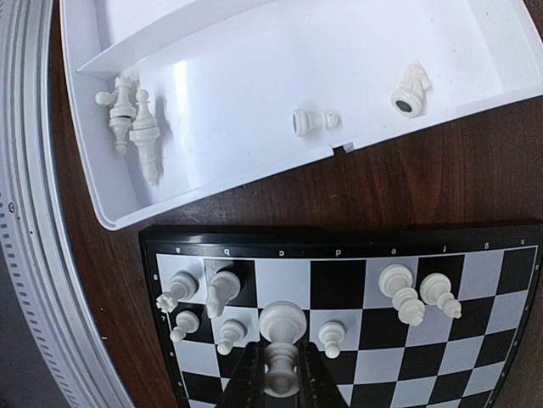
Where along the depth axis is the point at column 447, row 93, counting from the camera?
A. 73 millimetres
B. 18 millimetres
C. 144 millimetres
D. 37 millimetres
C. 144 millimetres
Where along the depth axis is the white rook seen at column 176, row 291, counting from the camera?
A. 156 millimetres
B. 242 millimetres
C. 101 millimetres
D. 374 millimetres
A. 156 millimetres
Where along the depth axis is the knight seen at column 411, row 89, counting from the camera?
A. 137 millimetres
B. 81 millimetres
A. 137 millimetres
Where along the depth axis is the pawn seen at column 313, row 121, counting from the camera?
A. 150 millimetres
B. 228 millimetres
A. 150 millimetres
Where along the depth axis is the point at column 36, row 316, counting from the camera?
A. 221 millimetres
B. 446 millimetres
A. 221 millimetres
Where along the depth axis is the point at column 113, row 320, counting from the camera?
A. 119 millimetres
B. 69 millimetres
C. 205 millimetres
C. 205 millimetres
